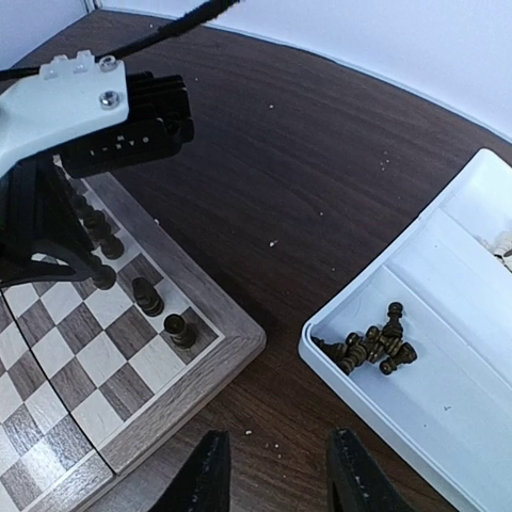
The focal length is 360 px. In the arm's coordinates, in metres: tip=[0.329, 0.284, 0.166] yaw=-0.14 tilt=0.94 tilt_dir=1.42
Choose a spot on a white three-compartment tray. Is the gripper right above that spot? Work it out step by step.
White three-compartment tray: pixel (496, 413)
Spot straight below the gripper: (276, 444)
Error right in the image ≈ 0.175 m
Error up in the image ≈ 0.005 m
Image right, in the arm's axes = (cos(yaw), sin(yaw)) = (cos(-0.14), sin(-0.14)) = (0.990, -0.140)
Image up, in the arm's axes = (-sin(yaw), cos(yaw)) = (0.140, 0.990)
Move = error right × image right + error up × image up = 0.175 × (0.990, -0.140) + 0.005 × (0.140, 0.990) = (0.174, -0.020) m
New position = tip + move = (0.329, 0.284) + (0.174, -0.020) = (0.503, 0.264) m
Distance to move = √(0.174² + (-0.020)²) = 0.175 m
Lined up (within 0.02 m)? 0.175 ≥ 0.02, so no
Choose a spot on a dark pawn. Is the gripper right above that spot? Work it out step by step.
Dark pawn: pixel (147, 298)
Spot straight below the gripper: (276, 444)
Error right in the image ≈ -0.081 m
Error up in the image ≈ 0.088 m
Image right, in the arm's axes = (cos(yaw), sin(yaw)) = (cos(-0.14), sin(-0.14)) = (0.990, -0.140)
Image up, in the arm's axes = (-sin(yaw), cos(yaw)) = (0.140, 0.990)
Move = error right × image right + error up × image up = -0.081 × (0.990, -0.140) + 0.088 × (0.140, 0.990) = (-0.068, 0.098) m
New position = tip + move = (0.329, 0.284) + (-0.068, 0.098) = (0.261, 0.382) m
Distance to move = √((-0.068)² + 0.098²) = 0.119 m
Lined up (within 0.02 m)? 0.119 ≥ 0.02, so no
